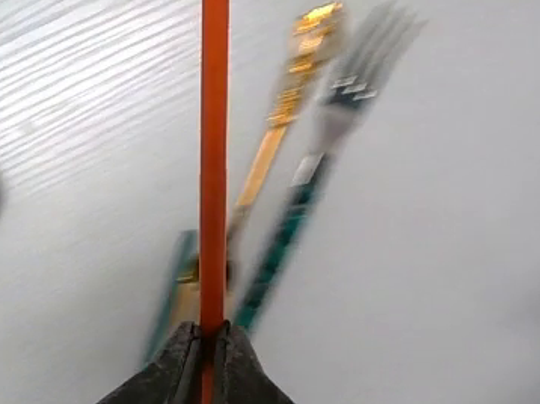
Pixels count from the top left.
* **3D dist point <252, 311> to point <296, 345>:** 36 mm
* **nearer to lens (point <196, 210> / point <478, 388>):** point <196, 210>
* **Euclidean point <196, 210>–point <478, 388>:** 206 mm
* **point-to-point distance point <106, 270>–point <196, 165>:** 71 mm
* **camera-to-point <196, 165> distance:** 307 mm
